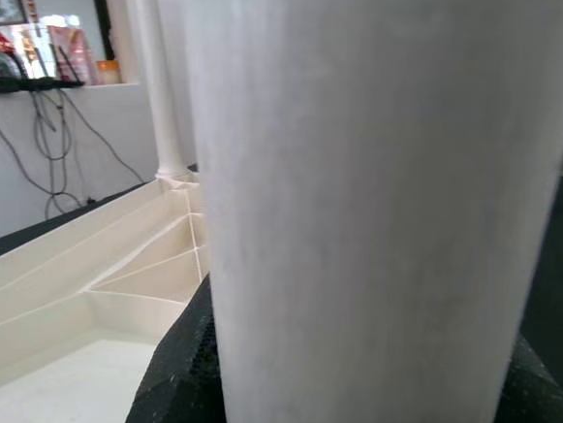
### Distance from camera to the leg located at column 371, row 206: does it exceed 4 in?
No.

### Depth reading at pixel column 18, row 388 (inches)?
Around 9.6 in.

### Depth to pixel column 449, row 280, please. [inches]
Roughly 2.0 in.

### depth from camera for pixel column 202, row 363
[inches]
The depth is 2.5 in.

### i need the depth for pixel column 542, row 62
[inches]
Roughly 1.6 in from the viewpoint.

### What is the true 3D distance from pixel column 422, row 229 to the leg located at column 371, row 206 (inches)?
That's roughly 0.3 in.

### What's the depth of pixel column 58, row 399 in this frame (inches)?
The camera is 9.3 in from pixel column 58, row 399.

